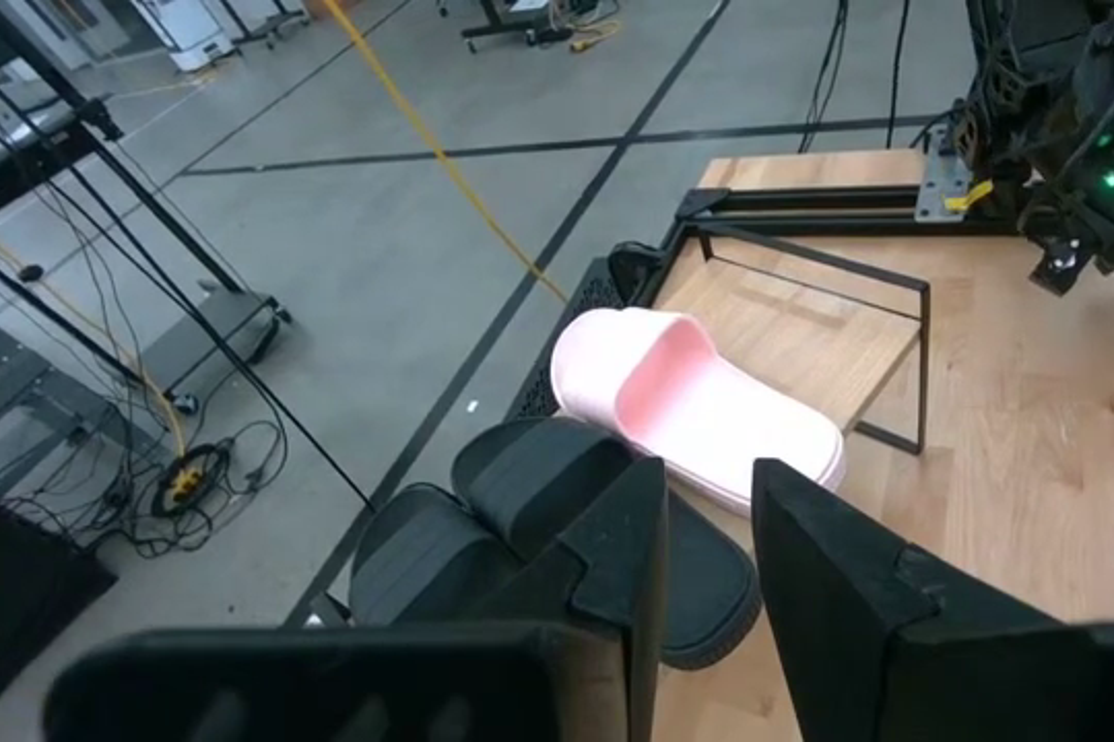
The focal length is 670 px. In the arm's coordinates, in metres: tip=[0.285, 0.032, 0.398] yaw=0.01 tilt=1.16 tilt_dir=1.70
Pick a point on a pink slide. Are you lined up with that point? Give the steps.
Pink slide: pixel (644, 382)
Spot straight below the gripper: below the picture
Gap right in the picture: about -0.075 m
Gap up in the picture: about 0.258 m
Picture right, in the arm's axes = (cos(yaw), sin(yaw)) = (cos(0.01), sin(0.01)) = (1.000, 0.010)
Picture up, in the arm's axes = (-sin(yaw), cos(yaw)) = (-0.010, 1.000)
Move = gap right * picture right + gap up * picture up = -0.075 * (1.000, 0.010) + 0.258 * (-0.010, 1.000) = (-0.078, 0.257) m
Goal = tip + move = (0.285, 0.032) + (-0.078, 0.257) = (0.207, 0.289) m
Distance to move = sqrt((-0.078)^2 + 0.257^2) = 0.269 m
Lined up (within 0.02 m)? 0.269 >= 0.02, so no
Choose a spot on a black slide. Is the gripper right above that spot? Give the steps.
Black slide: pixel (539, 464)
Spot straight below the gripper: below the picture
Gap right in the picture: about -0.141 m
Gap up in the picture: about 0.196 m
Picture right, in the arm's axes = (cos(yaw), sin(yaw)) = (cos(0.01), sin(0.01)) = (1.000, 0.010)
Picture up, in the arm's axes = (-sin(yaw), cos(yaw)) = (-0.010, 1.000)
Move = gap right * picture right + gap up * picture up = -0.141 * (1.000, 0.010) + 0.196 * (-0.010, 1.000) = (-0.143, 0.195) m
Goal = tip + move = (0.285, 0.032) + (-0.143, 0.195) = (0.142, 0.227) m
Distance to move = sqrt((-0.143)^2 + 0.195^2) = 0.242 m
Lined up (within 0.02 m)? 0.242 >= 0.02, so no
